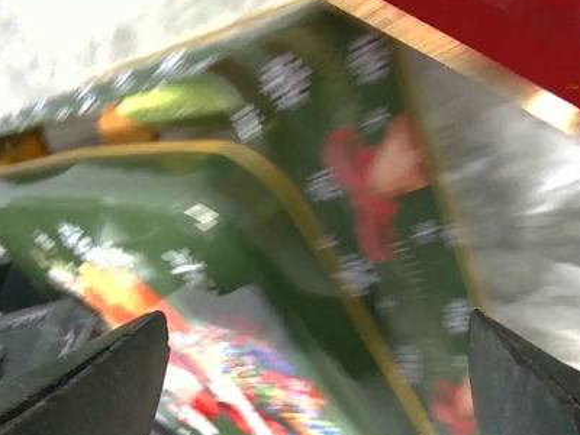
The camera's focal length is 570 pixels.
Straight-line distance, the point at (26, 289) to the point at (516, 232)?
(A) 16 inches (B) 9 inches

(B)

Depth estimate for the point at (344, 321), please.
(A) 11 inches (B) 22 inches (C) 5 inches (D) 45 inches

(C)

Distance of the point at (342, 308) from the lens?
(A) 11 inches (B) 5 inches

(B)

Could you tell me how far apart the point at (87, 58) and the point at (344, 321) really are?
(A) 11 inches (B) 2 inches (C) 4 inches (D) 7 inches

(D)

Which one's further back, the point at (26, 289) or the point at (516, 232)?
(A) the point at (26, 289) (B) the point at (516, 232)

(A)

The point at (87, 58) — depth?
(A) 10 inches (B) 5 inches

(A)

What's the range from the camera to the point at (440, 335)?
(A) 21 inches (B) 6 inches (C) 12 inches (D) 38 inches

(B)

